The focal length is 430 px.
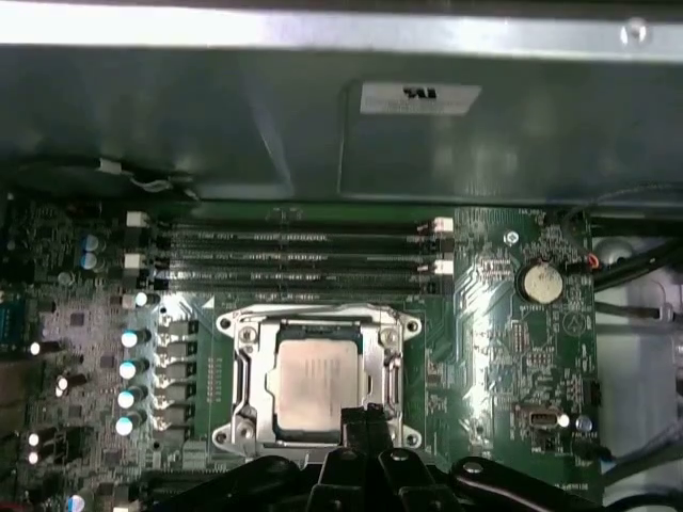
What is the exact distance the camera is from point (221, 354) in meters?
0.21

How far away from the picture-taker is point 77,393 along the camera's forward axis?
0.21 m

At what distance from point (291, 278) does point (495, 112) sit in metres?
0.13

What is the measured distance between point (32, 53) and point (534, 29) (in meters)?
0.09

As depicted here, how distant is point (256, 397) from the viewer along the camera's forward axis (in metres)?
0.20

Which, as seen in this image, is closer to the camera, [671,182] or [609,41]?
[609,41]

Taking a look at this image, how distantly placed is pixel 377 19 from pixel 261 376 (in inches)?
6.71

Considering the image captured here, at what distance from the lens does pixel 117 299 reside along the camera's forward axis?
0.697 feet

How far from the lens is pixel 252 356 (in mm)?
208

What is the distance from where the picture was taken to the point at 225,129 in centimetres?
13.6

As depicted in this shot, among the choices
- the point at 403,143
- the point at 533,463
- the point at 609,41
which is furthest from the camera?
the point at 533,463

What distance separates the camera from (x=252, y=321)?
20.9 cm

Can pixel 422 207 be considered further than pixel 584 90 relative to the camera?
Yes

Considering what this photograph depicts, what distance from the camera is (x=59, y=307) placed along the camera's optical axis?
0.694ft

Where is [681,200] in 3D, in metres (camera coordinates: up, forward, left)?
(0.030, 0.209, -0.171)

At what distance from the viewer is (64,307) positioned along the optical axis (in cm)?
21.2

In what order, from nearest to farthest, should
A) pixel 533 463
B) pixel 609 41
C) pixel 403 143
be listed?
pixel 609 41
pixel 403 143
pixel 533 463

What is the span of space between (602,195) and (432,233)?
0.281 ft

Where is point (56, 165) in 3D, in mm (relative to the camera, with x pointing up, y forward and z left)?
(37, 162, 110)

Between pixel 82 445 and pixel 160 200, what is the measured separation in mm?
127

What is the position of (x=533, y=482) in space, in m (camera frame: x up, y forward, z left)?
(-0.054, 0.101, -0.047)

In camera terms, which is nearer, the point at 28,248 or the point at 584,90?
the point at 584,90

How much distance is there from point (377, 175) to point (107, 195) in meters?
0.14
